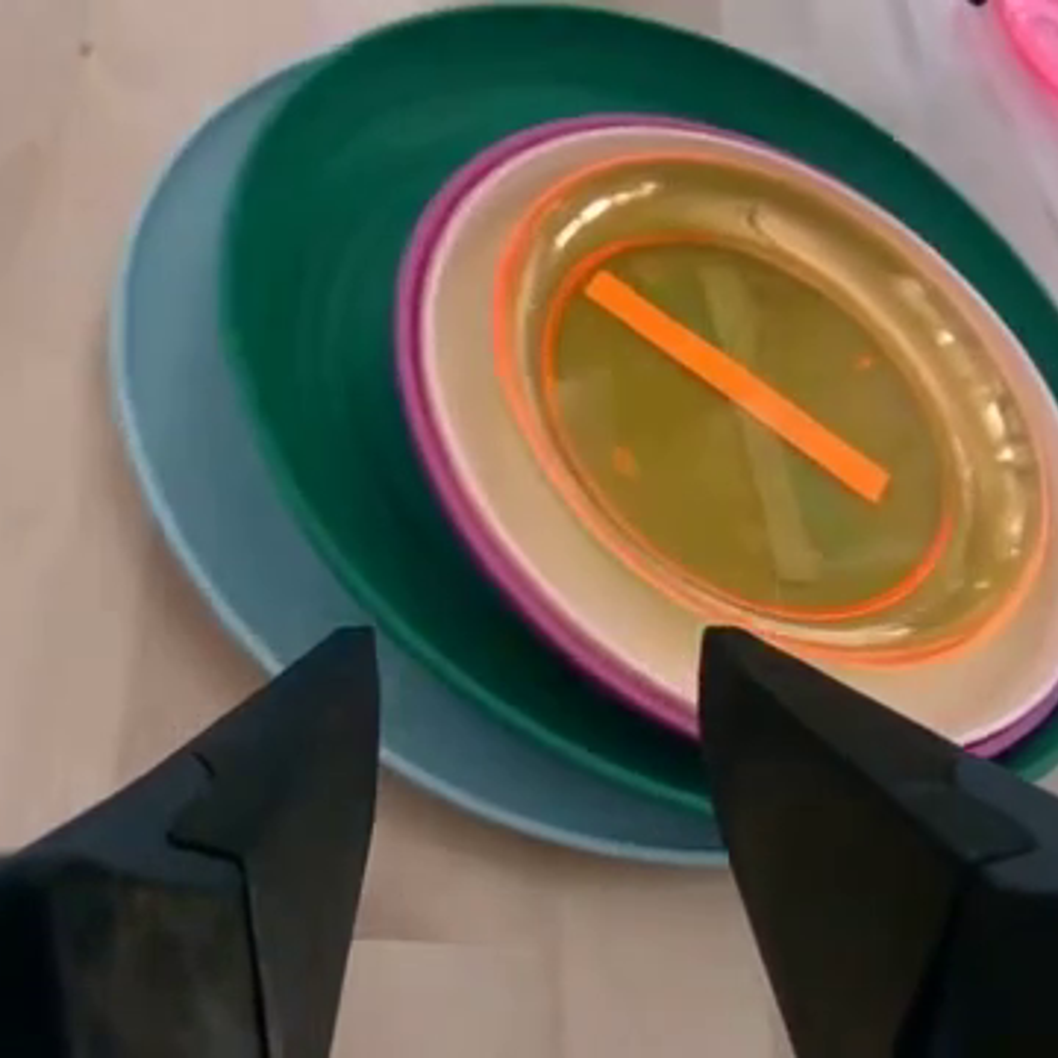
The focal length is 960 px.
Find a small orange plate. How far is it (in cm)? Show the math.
Position in the image: (780, 398)
Endpoints: (526, 210), (1008, 600)
Span in pixels = sqrt((1008 - 526)**2 + (600 - 210)**2) = 620 px
Actual span ~ 15.3 cm
Depth = focal length * actual span / span in pixels = 960 * 15.3 / 620 = 23.7 cm
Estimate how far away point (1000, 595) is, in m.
0.229
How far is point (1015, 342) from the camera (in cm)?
28.0
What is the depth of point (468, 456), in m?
0.204
